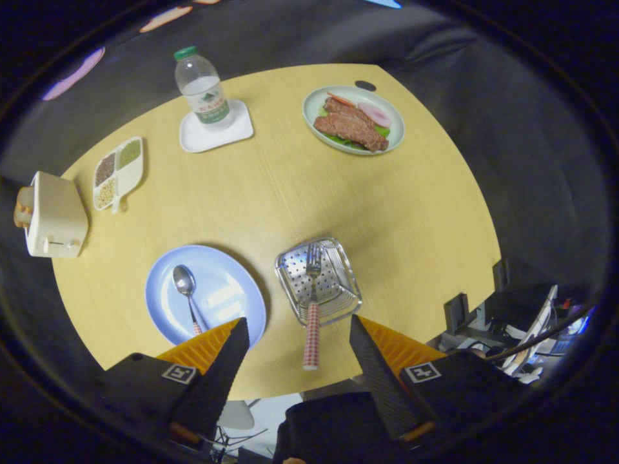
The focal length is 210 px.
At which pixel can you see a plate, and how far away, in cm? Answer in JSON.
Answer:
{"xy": [230, 303], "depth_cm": 29.2}

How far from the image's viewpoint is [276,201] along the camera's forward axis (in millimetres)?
337

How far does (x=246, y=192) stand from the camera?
1.097 ft

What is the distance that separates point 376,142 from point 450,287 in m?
0.336

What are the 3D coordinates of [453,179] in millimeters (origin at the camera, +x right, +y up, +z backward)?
(321, 138, -379)

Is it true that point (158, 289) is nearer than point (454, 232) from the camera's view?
Yes

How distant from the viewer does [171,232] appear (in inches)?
12.14

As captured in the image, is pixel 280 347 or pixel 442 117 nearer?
pixel 280 347

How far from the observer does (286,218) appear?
0.333 metres

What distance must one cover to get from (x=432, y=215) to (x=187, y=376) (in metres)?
0.425

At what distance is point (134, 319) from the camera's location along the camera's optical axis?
266 mm

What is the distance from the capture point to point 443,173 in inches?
14.96

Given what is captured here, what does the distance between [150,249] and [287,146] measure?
12.91 inches

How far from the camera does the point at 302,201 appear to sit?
340 mm

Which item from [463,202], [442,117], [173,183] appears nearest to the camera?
[173,183]

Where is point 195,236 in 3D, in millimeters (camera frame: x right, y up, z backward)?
(-186, -7, -312)

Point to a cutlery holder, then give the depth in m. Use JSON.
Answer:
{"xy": [333, 287], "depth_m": 0.307}

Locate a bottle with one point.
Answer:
(202, 91)

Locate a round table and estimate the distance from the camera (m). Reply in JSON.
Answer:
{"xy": [288, 193], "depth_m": 0.341}

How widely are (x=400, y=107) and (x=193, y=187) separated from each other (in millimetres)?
518

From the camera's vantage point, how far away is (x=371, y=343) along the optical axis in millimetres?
97
